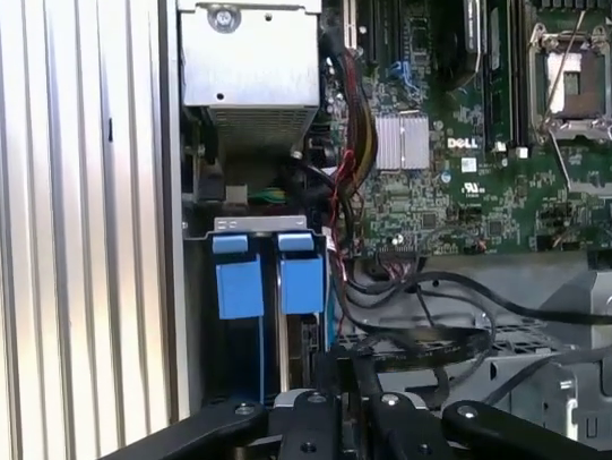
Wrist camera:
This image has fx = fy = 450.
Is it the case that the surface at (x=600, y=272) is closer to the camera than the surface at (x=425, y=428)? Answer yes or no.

no

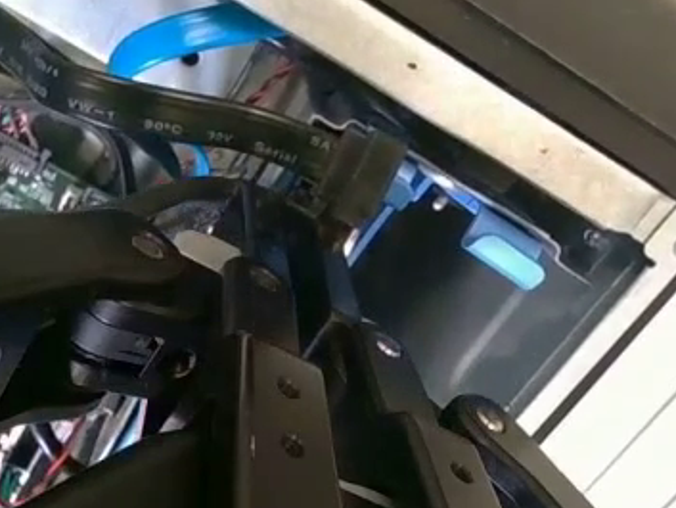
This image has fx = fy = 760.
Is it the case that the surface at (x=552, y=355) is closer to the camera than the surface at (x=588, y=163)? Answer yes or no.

no

